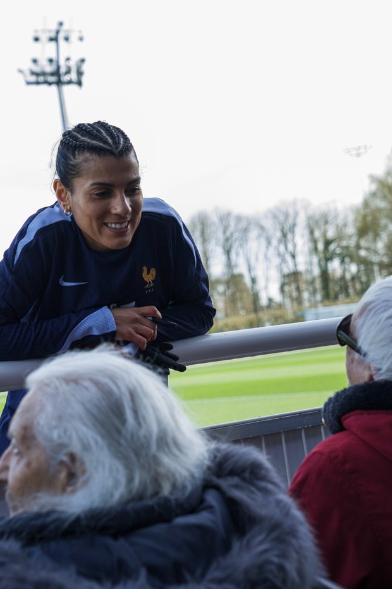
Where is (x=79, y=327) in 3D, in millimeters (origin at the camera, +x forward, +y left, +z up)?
(1960, 319, -89)

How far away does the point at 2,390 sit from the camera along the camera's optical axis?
1903 millimetres

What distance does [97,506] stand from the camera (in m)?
0.96

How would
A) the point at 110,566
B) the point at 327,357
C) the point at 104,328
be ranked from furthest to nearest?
1. the point at 327,357
2. the point at 104,328
3. the point at 110,566

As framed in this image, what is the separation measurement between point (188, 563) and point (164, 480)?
0.14 metres

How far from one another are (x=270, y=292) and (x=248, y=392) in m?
9.45

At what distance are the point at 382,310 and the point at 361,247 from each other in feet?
99.2

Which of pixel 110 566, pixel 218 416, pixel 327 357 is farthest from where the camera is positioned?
pixel 327 357

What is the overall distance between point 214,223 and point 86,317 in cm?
2743

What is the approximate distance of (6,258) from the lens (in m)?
1.99

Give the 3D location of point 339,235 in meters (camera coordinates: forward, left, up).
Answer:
(30.16, -5.96, 2.46)

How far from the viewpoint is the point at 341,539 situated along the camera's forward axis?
4.17 feet

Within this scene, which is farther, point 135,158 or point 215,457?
point 135,158

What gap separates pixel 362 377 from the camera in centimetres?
153

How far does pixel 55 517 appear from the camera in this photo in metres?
0.93

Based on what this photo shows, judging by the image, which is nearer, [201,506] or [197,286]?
[201,506]

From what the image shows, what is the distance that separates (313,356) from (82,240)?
2322 cm

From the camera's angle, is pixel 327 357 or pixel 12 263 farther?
pixel 327 357

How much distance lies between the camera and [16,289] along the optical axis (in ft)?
6.50

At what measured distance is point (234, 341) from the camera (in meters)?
2.14

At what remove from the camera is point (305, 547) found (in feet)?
3.14

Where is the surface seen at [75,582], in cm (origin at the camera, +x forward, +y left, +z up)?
(83, 14, -33)

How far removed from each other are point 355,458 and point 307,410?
1.04 metres
